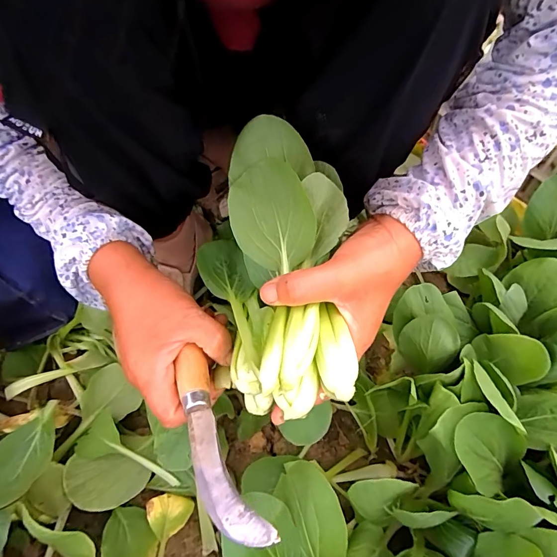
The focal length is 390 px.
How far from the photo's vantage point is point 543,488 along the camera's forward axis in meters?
0.29

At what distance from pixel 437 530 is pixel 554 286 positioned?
25.5 cm

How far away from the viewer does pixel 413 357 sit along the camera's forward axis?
1.225 ft

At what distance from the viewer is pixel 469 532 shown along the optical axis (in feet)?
0.98

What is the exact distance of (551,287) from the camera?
15.24 inches

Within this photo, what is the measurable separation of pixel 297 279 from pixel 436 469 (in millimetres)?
227

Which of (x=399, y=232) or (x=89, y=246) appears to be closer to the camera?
(x=399, y=232)

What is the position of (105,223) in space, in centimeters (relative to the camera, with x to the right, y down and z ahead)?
(-13.3, -4.2, 29.6)

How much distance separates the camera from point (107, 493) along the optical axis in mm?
397

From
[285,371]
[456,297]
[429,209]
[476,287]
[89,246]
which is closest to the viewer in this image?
[285,371]

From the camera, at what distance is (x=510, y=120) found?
0.811 ft

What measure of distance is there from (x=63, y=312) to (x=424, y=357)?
0.42 metres

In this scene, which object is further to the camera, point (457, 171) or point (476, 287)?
point (476, 287)

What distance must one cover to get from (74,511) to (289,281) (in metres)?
0.38

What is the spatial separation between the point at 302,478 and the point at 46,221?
29.8 cm

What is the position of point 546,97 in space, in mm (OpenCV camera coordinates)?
(169, -114, 244)

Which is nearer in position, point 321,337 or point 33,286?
point 321,337

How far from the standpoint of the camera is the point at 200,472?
0.718 ft

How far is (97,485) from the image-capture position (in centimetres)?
39.9

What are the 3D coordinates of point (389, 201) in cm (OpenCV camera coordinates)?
(7.7, -5.3, 26.7)

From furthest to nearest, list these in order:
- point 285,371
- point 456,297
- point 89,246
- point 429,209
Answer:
point 456,297 → point 89,246 → point 429,209 → point 285,371

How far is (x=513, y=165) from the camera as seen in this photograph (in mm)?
256

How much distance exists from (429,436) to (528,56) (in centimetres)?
27.9
